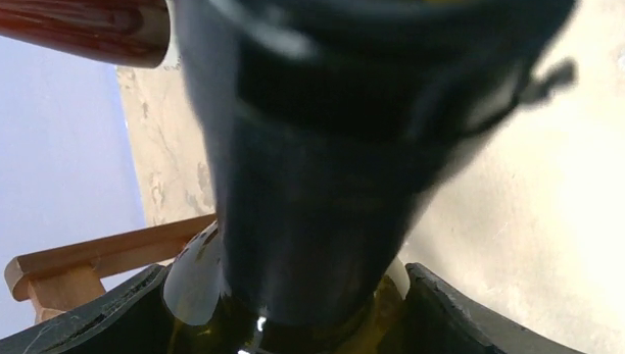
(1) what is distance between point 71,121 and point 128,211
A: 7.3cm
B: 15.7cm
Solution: B
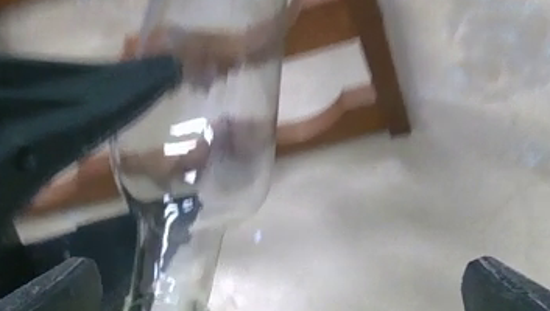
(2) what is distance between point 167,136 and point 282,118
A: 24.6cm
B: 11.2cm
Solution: A
